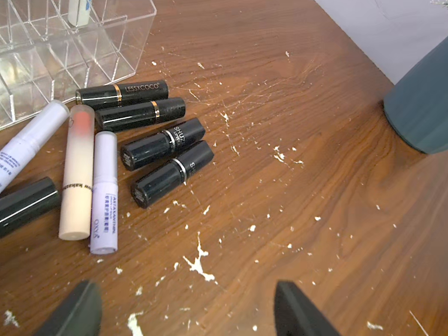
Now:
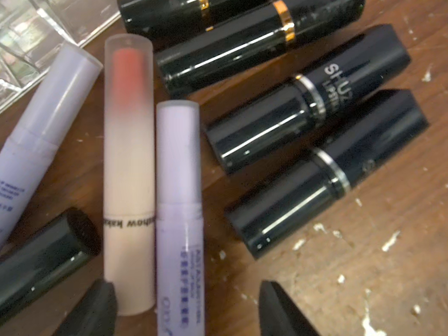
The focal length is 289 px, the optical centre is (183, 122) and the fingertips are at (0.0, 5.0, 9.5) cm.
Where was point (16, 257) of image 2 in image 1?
[19, 194]
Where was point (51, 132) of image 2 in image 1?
[41, 138]
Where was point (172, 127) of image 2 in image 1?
[105, 142]
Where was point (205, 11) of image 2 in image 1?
[119, 101]
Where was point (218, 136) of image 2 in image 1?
[130, 148]
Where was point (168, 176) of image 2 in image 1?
[101, 163]
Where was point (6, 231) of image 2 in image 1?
[3, 187]
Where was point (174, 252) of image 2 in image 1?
[102, 196]
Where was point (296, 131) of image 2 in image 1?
[162, 152]
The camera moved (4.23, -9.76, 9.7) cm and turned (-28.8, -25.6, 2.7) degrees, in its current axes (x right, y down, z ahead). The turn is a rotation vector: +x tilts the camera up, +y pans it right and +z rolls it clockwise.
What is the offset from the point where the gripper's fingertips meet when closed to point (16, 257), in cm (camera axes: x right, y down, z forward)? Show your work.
Match in image 1: (19, 194)
Lens distortion: small
Corrected for the turn = (19, 194) rotated by (28.8, 25.6, -2.7) degrees = (165, 47)
Disparity in y = 47 - 257 = -210 px
Pixels from centre = 47 - 122 = -75 px
Depth = (focal length * move down - pixels from centre * move ahead) / disparity = (289 * (-9.76) - (-75) * 9.7) / (-210) = (-2820.64 - (-727.5)) / (-210) = -2093.14 / (-210) = 10.0 cm
Right of the camera ~ -5.8 cm
Down from the camera ~ 4.3 cm
From the fingertips = (right, down, depth) - fingertips = (-5.8, 4.3, 10.0) - (0.0, 5.0, 9.5) = (-5.8, -0.7, 0.5) cm
Between the fingers? no
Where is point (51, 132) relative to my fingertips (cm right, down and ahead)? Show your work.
Match in image 1: (41, 138)
Lens distortion: small
Corrected for the turn = (41, 138) rotated by (28.8, 25.6, -2.7) degrees = (174, -8)
Disparity in y = -8 - 132 = -140 px
Pixels from centre = -8 - 122 = -130 px
Depth = (focal length * move down - pixels from centre * move ahead) / disparity = (289 * (-9.76) - (-130) * 9.7) / (-140) = (-2820.64 - (-1261)) / (-140) = -1559.64 / (-140) = 11.1 cm
Right of the camera = (x - centre x) * depth / focal length = (51 - 183) * 11.1 / 289 = -5.1 cm
Down from the camera = (y - centre y) * depth / focal length = (132 - 122) * 11.1 / 289 = 0.4 cm
From the fingertips = (right, down, depth) - fingertips = (-5.1, 0.4, 11.1) - (0.0, 5.0, 9.5) = (-5.1, -4.6, 1.6) cm
Between the fingers? no
